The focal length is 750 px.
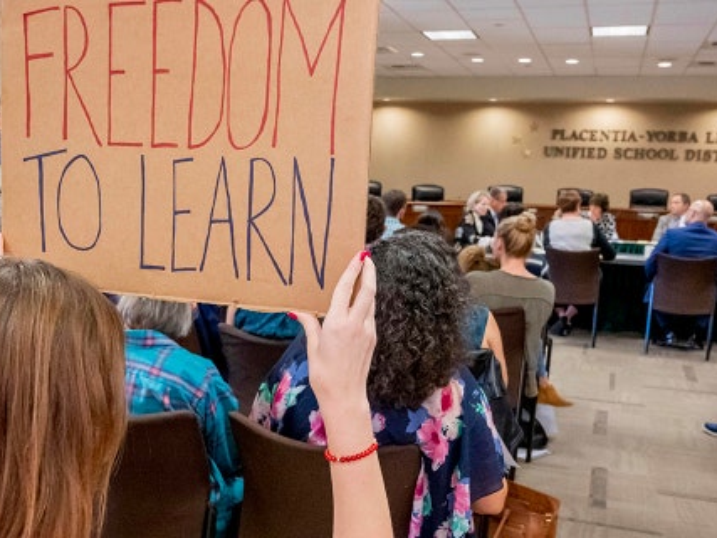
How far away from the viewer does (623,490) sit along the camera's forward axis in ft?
10.9

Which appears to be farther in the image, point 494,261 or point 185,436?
point 494,261

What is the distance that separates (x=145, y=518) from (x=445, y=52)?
866 cm

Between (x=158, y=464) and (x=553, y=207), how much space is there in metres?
10.2

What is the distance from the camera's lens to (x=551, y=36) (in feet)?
26.4

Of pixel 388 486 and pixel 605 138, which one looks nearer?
pixel 388 486

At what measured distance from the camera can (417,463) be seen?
54.7 inches

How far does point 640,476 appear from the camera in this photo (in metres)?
3.50

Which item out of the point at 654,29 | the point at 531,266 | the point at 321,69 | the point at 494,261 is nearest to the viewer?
the point at 321,69

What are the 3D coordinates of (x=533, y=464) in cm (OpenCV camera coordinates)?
(81, 91, 355)

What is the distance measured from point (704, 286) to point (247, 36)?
17.9 feet

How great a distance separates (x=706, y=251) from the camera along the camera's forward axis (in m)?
5.78

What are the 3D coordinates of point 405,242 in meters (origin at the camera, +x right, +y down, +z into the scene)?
(0.10, -0.06, 1.63)

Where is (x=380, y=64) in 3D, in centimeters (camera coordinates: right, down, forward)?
(30, -286, 1060)

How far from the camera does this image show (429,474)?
1.51m

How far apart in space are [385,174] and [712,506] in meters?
10.6

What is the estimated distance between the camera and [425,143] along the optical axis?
1307 cm

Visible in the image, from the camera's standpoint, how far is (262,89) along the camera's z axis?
876 millimetres

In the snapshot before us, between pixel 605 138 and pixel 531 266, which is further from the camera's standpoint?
pixel 605 138

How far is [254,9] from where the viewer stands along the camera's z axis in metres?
0.87

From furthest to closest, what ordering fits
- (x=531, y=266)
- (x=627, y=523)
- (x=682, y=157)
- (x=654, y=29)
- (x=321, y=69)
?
(x=682, y=157), (x=654, y=29), (x=531, y=266), (x=627, y=523), (x=321, y=69)

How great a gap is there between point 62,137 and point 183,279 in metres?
0.25

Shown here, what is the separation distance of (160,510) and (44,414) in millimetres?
934
